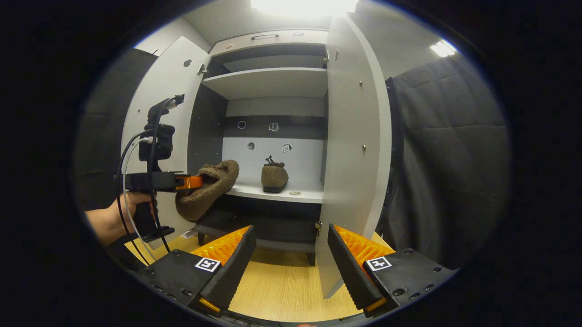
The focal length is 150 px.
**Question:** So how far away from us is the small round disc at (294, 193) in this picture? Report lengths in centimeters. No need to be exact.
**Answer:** 46 centimeters

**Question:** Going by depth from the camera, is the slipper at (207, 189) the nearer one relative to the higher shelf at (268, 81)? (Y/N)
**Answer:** Y

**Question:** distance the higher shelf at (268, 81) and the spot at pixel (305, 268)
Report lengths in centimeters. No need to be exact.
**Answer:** 80 centimeters

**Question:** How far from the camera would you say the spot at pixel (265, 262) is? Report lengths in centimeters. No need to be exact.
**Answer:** 42 centimeters

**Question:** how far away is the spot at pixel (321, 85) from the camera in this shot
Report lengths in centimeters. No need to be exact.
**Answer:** 47 centimeters

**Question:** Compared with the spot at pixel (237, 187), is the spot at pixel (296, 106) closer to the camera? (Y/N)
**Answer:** N

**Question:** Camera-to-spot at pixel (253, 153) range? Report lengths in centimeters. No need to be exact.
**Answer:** 68 centimeters

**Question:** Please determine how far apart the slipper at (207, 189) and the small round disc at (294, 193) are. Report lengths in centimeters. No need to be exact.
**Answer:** 27 centimeters

